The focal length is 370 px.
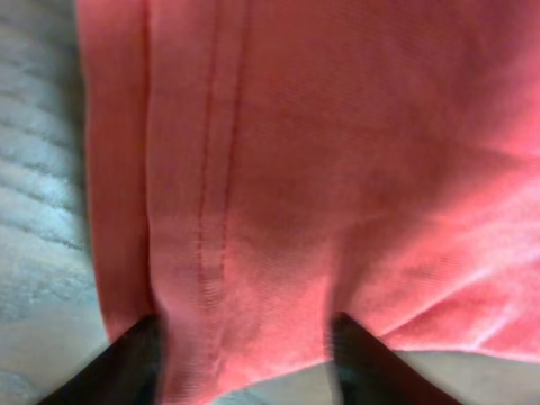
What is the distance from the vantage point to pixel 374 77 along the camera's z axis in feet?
0.267

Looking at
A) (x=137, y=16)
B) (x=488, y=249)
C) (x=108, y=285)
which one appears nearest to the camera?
(x=137, y=16)

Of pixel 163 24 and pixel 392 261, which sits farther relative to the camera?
pixel 392 261

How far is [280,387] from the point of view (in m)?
0.125

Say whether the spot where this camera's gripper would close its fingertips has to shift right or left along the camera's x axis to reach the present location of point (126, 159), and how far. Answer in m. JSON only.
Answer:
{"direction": "left", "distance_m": 0.024}

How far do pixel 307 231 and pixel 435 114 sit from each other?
42 mm

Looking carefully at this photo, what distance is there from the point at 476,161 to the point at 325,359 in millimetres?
74

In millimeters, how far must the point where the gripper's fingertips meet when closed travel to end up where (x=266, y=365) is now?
25

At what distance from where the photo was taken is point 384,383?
0.064m

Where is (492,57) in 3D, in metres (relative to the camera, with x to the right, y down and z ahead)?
(0.050, -0.033, 0.085)

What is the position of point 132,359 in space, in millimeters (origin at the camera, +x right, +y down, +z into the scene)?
(-27, 31, 69)

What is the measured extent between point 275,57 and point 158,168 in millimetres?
34

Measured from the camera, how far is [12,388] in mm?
101

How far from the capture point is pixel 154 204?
8.2cm

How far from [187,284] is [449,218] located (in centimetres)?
7.2

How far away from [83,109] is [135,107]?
11mm

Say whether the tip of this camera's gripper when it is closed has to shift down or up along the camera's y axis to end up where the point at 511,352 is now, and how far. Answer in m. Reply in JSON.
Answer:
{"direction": "down", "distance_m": 0.019}

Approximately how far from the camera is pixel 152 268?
0.290 feet

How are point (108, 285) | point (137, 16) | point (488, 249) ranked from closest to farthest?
point (137, 16) < point (108, 285) < point (488, 249)

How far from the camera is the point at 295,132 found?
83 mm

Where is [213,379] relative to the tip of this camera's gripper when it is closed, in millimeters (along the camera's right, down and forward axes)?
(-11, 20, 15)

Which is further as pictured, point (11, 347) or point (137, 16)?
point (11, 347)

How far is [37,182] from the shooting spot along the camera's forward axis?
7.7 cm

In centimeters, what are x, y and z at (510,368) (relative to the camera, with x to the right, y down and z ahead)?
(9.0, 6.3, 14.3)

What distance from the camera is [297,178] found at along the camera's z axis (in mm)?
89
